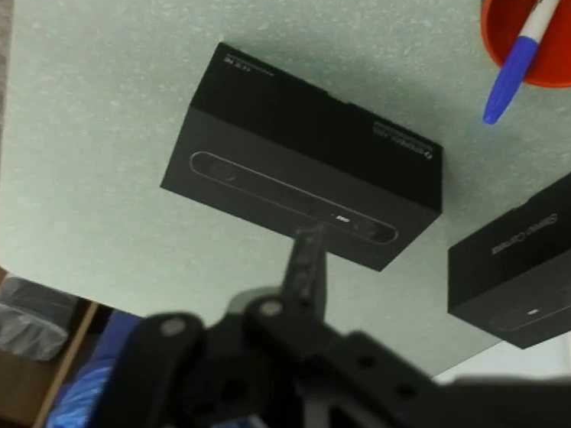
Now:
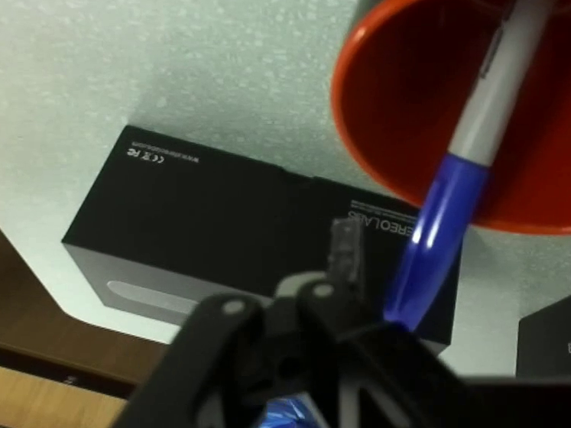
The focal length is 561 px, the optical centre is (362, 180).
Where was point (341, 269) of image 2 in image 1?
on the gripper
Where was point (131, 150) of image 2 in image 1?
[226, 58]
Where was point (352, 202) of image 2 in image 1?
[375, 122]
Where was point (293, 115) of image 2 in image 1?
[358, 48]
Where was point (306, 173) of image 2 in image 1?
[344, 98]
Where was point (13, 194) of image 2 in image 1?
[52, 103]
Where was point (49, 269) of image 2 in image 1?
[19, 197]
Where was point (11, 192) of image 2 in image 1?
[51, 101]
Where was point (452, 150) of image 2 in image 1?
[522, 34]
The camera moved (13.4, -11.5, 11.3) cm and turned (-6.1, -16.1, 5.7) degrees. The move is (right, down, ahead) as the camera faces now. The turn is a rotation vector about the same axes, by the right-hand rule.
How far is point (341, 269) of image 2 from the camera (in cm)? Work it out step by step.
In image 1: it moves with the camera, so can't triangulate
Depth by eye ≈ 13.2 cm
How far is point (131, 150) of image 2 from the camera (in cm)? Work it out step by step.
In image 1: (226, 58)
Lens distortion: small
Without the rotation = (226, 58) rotated by (6.1, 16.1, -5.7) degrees = (370, 5)
Parallax in x = 370 - 131 = 239 px
Pixels from centre = 370 - 362 = 8 px
Depth = (focal length × move right - pixels from centre × move ahead) / parallax = (561 × 13.4 - 8 × 11.3) / 239 = (7517.4 - 90.4) / 239 = 7427 / 239 = 31.1 cm
